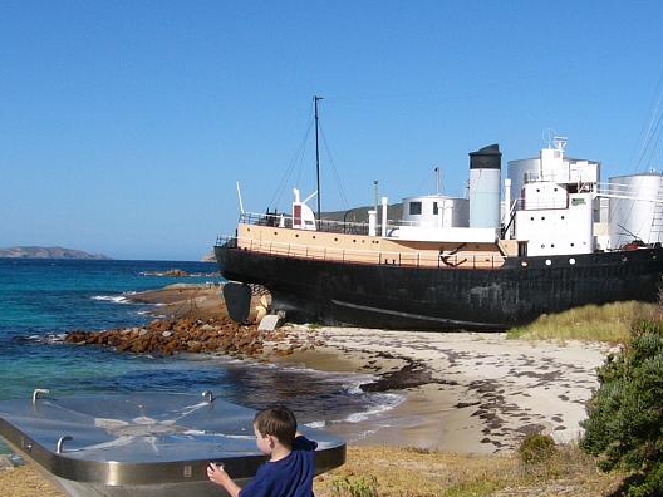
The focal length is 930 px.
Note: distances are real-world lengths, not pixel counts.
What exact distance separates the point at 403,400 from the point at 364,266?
14.1 m

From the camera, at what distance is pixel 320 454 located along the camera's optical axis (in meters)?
4.53

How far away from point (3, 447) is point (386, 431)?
6.11m

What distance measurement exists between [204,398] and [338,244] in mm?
29206

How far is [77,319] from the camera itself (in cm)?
4765

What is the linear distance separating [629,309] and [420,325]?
7.37m

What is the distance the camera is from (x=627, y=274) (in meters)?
32.0

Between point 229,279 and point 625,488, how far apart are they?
101 ft

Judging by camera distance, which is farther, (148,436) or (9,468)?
(9,468)

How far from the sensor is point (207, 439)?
4.83 metres

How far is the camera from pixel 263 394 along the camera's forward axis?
21455 mm

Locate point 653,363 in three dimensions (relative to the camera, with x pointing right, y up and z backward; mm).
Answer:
(2093, -746, -5967)

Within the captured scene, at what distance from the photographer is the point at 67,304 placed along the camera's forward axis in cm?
6126

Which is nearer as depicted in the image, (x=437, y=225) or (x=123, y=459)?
(x=123, y=459)

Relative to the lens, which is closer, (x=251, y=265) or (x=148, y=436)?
(x=148, y=436)

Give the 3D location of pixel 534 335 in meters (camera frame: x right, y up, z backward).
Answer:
(6.43, -2.76, -29.24)

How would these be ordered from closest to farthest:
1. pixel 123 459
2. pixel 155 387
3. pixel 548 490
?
pixel 123 459
pixel 548 490
pixel 155 387

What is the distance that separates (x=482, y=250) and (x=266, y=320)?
29.4 feet

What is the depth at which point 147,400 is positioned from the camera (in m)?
6.15

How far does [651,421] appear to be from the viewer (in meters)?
6.01

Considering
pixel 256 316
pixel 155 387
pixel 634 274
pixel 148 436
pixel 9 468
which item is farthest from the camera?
pixel 256 316

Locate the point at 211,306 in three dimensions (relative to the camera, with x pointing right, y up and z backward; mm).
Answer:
(-6486, -3170, -50473)

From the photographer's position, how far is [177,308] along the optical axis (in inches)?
2158
